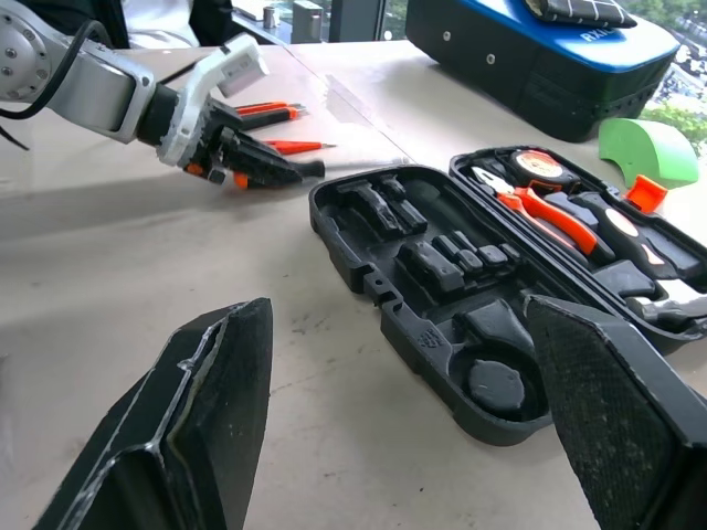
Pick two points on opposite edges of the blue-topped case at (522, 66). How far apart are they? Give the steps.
Real size ≈ 31.2 cm
Edges: (426, 52), (656, 87)
Size in pixels = √((656 − 426)² + (87 − 52)²) = 233 px
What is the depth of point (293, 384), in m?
0.253
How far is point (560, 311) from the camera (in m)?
0.088
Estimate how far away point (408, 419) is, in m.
0.244
